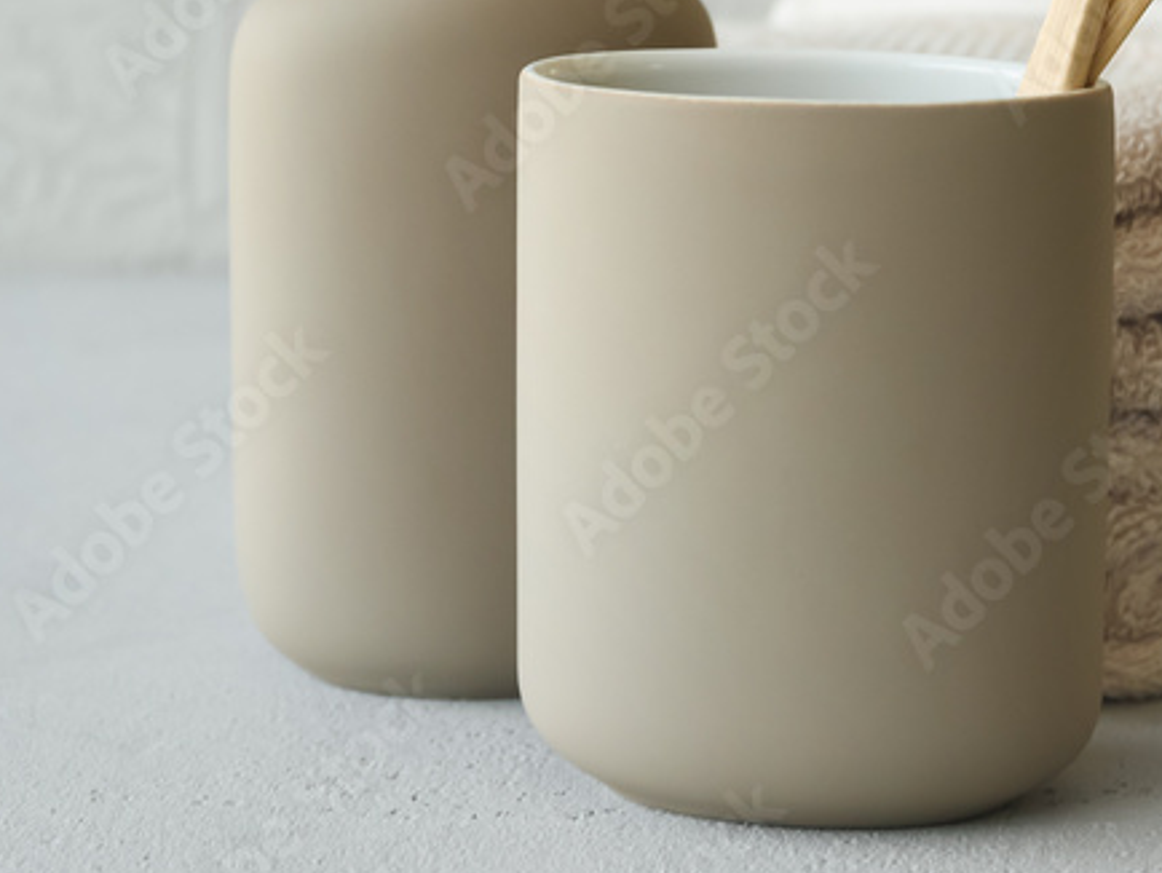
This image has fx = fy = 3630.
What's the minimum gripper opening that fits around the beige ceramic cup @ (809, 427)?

3.2 inches

